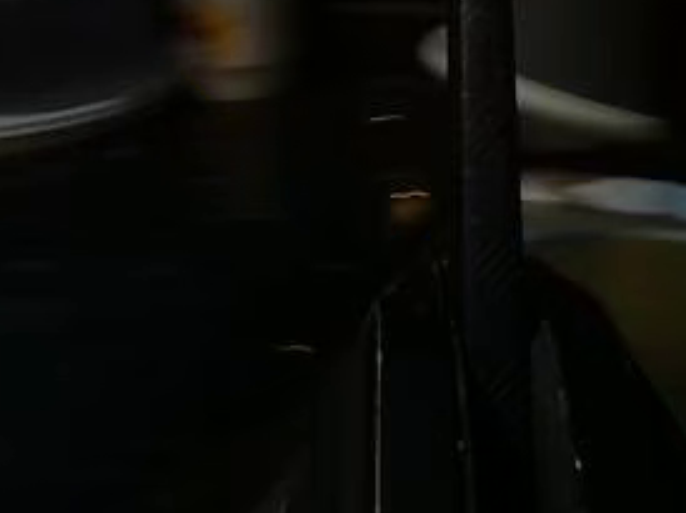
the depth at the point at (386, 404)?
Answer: Looks like 0.078 m.
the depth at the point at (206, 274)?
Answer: Looks like 0.417 m.
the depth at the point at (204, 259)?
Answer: Looks like 0.430 m.
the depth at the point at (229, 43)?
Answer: Looks like 0.616 m.
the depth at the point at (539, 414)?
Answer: Looks like 0.080 m.
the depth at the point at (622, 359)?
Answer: Looks like 0.081 m.
